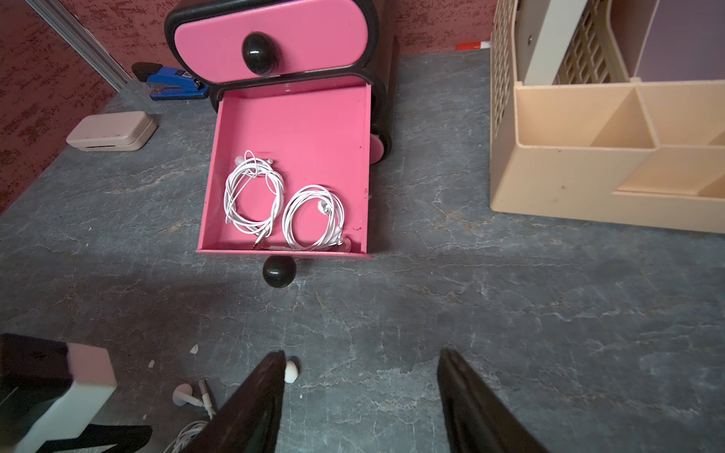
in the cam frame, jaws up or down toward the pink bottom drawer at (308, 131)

up

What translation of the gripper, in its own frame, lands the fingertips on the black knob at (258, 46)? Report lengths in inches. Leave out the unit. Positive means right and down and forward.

(-3.2, -4.5, 7.1)

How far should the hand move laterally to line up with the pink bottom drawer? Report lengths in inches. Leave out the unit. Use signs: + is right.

-2.2

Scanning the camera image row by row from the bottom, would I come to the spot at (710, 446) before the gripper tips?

yes

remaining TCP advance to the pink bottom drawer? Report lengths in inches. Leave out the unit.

9.0

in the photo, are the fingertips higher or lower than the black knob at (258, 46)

lower

